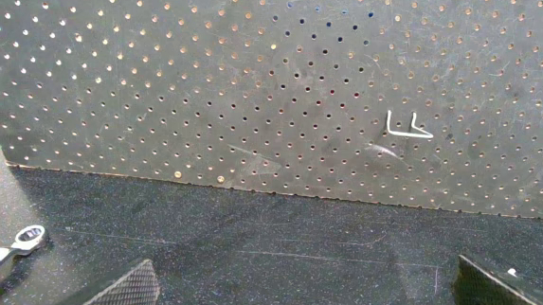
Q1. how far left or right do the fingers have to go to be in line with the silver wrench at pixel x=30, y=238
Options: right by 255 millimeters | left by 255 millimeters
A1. left by 255 millimeters

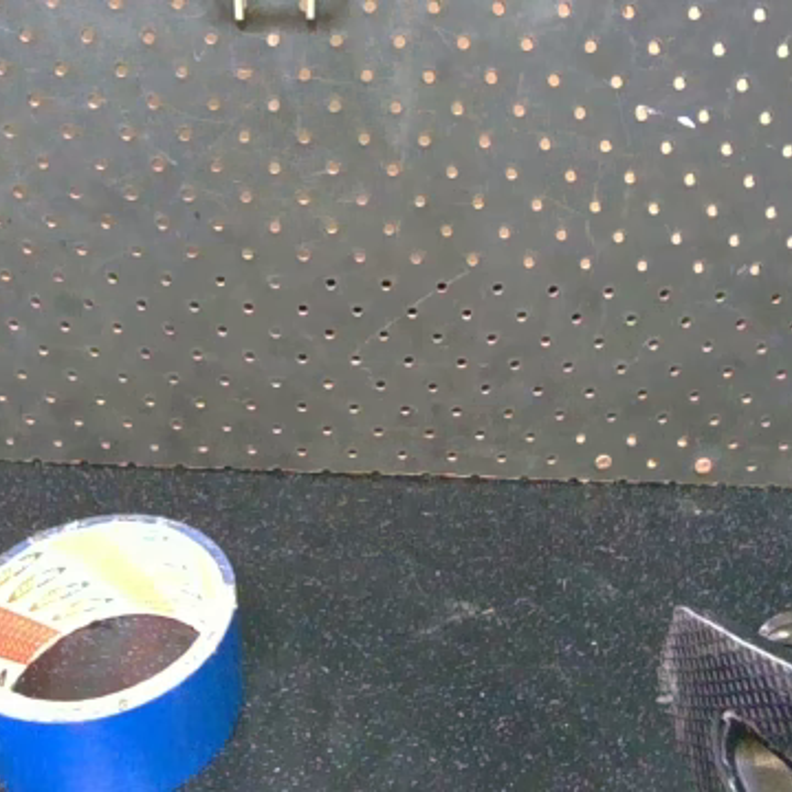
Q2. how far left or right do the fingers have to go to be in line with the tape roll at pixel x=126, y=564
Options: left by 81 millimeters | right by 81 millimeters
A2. left by 81 millimeters

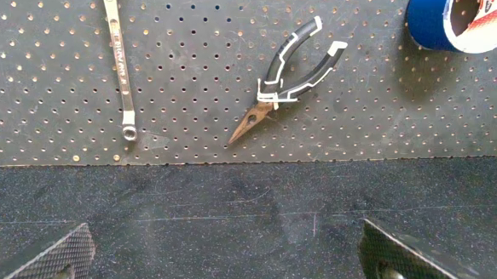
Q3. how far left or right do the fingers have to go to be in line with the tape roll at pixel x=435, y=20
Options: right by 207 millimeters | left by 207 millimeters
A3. right by 207 millimeters

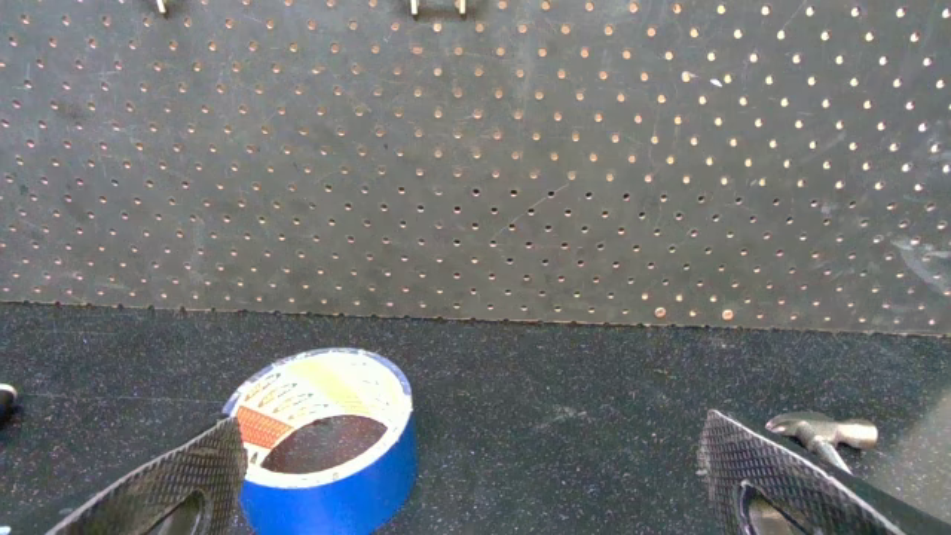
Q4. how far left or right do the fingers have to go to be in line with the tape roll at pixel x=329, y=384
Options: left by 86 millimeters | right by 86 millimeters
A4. left by 86 millimeters

